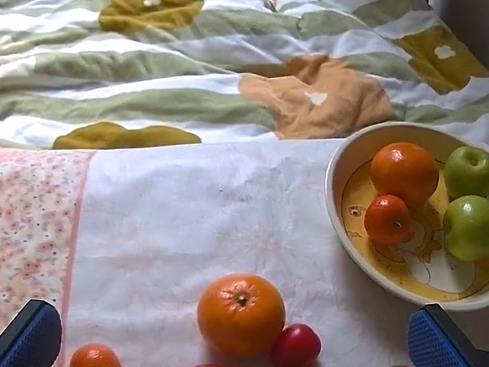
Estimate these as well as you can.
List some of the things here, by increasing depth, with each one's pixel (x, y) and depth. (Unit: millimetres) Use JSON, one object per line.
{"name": "orange fruit", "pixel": [242, 315], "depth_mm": 247}
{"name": "orange fruit", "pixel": [387, 220], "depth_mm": 304}
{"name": "orange fruit", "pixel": [408, 172], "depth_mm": 316}

